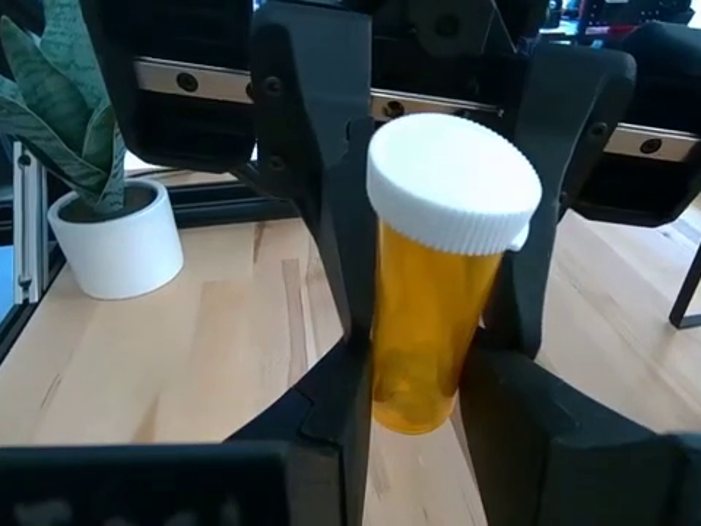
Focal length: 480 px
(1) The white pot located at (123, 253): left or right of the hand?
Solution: left
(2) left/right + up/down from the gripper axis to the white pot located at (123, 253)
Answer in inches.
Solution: 8.8 in to the left, 3.0 in down
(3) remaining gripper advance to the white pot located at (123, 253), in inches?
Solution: 11.1 in
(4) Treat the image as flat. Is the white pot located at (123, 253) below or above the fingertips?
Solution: above
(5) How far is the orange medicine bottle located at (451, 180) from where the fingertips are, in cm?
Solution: 4.8 cm
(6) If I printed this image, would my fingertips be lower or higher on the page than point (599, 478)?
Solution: higher
